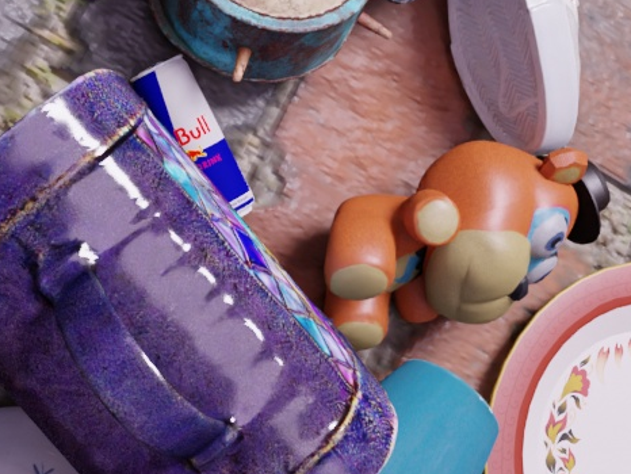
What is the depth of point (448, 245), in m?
0.64
